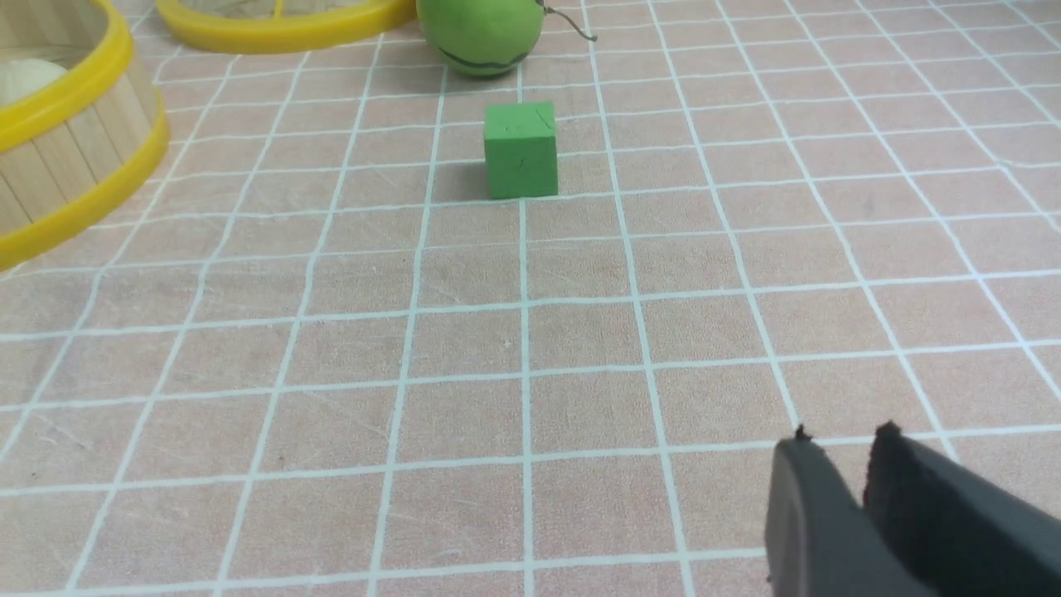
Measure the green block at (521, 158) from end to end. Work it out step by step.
Real size ~ 4.7 cm
Opposite edges: (518, 104), (524, 196)
Apparent size = sqrt((524 - 518)**2 + (196 - 104)**2) = 92 px
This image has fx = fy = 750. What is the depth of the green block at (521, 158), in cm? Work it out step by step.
Depth = focal length * real size / apparent size = 750 * 4.7 / 92 = 38.3 cm
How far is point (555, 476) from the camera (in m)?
0.26
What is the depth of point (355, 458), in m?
0.27
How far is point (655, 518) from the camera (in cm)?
25.0
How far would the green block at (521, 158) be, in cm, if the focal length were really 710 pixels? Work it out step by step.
Depth = focal length * real size / apparent size = 710 * 4.7 / 92 = 36.3 cm
